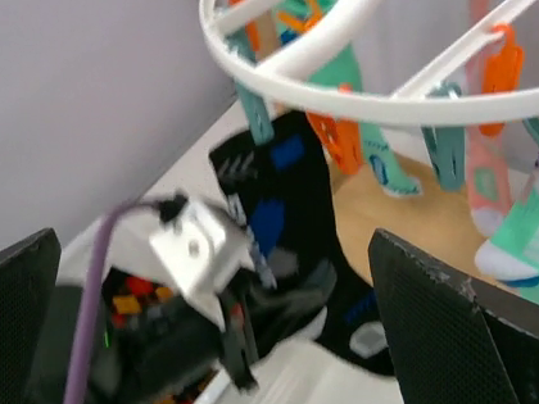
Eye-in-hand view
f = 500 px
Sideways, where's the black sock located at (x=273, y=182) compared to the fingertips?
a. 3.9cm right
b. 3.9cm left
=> a
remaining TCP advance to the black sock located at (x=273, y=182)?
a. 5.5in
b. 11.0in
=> a
